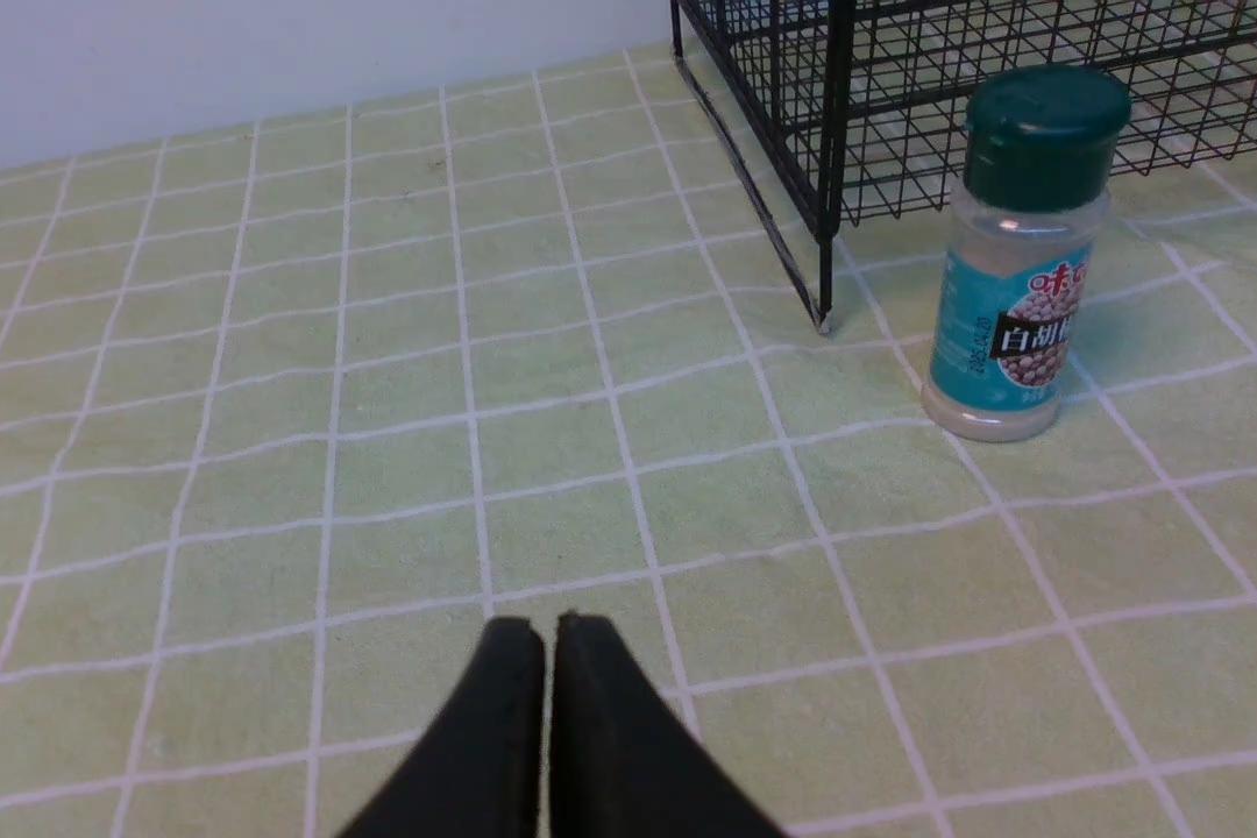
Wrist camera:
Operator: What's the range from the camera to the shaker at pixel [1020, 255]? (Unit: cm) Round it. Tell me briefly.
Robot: From the viewpoint of this photo, the shaker at pixel [1020, 255] is 28 centimeters away.
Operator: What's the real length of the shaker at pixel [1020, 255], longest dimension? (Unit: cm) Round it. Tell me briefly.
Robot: The real-world length of the shaker at pixel [1020, 255] comes to approximately 11 centimeters.
